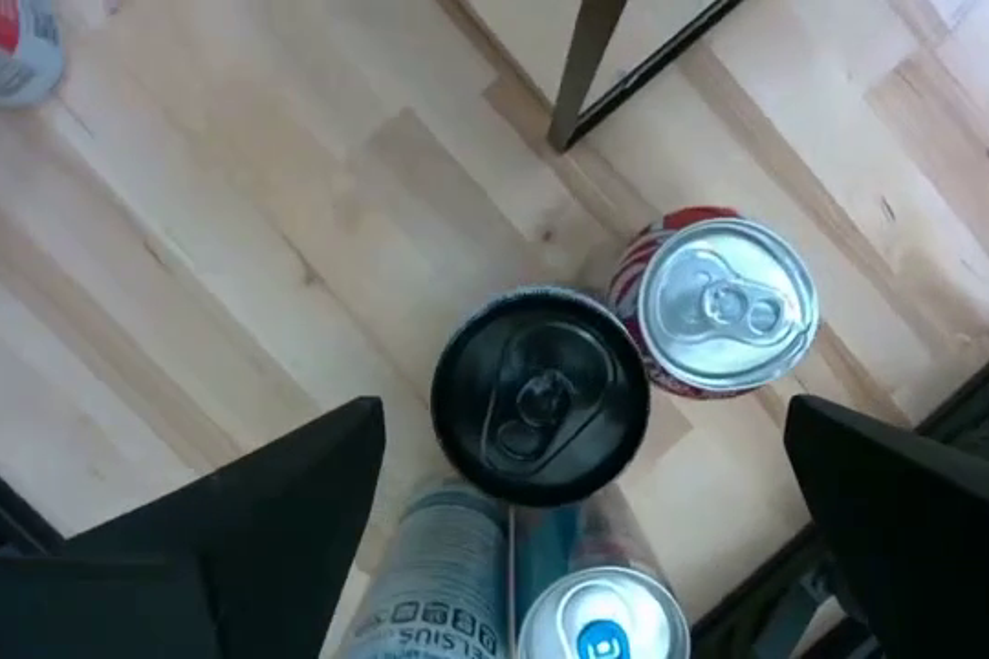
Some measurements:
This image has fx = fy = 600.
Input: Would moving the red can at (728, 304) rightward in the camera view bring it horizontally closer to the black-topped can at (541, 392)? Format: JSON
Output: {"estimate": "no"}
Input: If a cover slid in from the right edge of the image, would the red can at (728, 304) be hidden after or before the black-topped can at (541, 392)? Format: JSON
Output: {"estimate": "before"}
